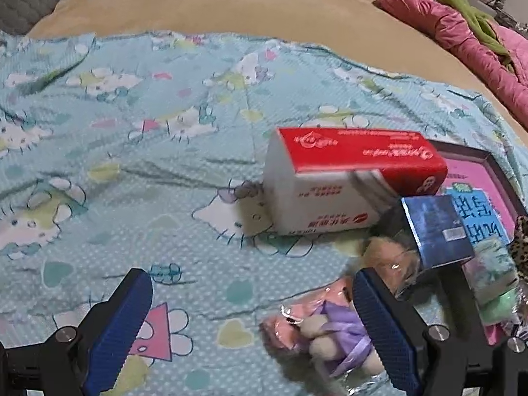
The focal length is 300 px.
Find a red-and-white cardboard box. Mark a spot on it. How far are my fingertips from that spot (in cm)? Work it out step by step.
Where the fingertips would meet: pixel (254, 269), depth: about 13.1 cm
Red-and-white cardboard box: pixel (326, 178), depth: about 24.0 cm
Ahead = object depth - fingertip depth = 24.0 - 13.1 = 10.9 cm
Right of the fingertips: about 5.9 cm
Down from the fingertips: about -4.5 cm
Straight-line distance = sqrt(ahead^2 + right^2 + down^2) = sqrt(10.9^2 + 5.9^2 + (-4.5)^2) = 13.2 cm
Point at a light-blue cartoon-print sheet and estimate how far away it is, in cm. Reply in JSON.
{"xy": [85, 159], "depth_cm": 29.2}
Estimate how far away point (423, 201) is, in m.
0.258
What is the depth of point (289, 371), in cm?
20.4
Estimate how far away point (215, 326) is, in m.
0.219
